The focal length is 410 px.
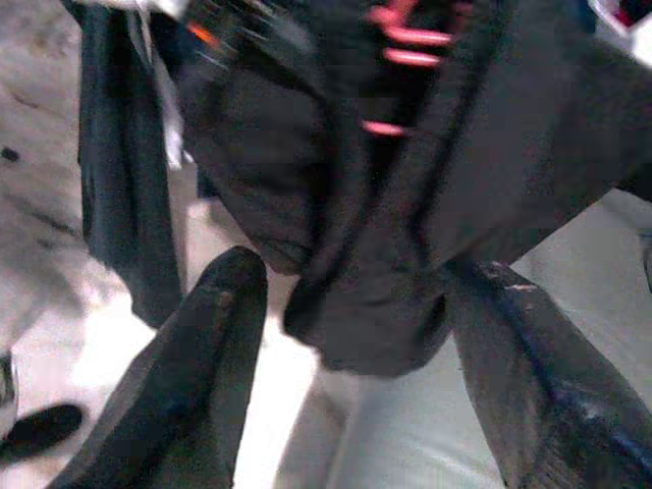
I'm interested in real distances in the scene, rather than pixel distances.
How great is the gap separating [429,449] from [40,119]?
113.0 cm

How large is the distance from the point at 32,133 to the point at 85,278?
1.414ft

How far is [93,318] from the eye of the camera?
0.773 metres

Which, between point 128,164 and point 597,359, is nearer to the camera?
point 597,359

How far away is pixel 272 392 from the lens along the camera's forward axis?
802 mm

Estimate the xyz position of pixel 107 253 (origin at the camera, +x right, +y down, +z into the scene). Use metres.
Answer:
(-0.296, 0.020, 0.555)

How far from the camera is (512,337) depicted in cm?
6.6

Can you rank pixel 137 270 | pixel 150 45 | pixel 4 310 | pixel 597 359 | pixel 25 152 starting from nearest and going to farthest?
pixel 597 359
pixel 150 45
pixel 137 270
pixel 4 310
pixel 25 152

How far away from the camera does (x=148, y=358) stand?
0.206 ft

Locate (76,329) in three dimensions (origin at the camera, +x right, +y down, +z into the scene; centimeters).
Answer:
(-45.8, 16.8, 75.2)

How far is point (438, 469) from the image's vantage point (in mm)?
406

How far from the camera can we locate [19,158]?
935 millimetres

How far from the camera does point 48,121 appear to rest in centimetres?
101.7

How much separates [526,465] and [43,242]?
991mm

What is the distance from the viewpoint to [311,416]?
79.8cm

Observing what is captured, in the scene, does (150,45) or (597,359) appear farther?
(150,45)

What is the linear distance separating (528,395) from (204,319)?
0.172 feet

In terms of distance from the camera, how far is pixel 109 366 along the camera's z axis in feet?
2.390

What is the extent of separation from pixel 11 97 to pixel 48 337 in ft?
2.217

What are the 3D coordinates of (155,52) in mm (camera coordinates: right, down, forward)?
(-172, -188, 413)

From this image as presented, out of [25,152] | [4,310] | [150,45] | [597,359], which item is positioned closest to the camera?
[597,359]

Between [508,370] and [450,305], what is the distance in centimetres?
2.6

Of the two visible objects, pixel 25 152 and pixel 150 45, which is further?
pixel 25 152
